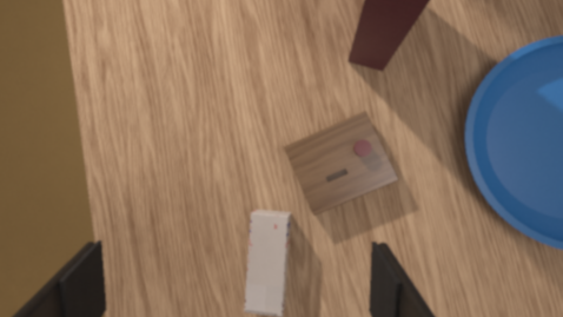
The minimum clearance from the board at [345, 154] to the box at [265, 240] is 0.6 in.
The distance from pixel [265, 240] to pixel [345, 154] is 3.2 in.
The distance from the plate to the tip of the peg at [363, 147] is 0.3 in.
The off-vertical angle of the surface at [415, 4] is 0°.
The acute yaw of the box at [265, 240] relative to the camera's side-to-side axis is 86°.
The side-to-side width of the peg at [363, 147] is 0.5 in.
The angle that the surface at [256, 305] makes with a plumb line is 90°.
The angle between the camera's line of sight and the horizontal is 85°.
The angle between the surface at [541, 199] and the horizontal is 0°.
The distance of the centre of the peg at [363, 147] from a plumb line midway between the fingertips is 2.9 in.
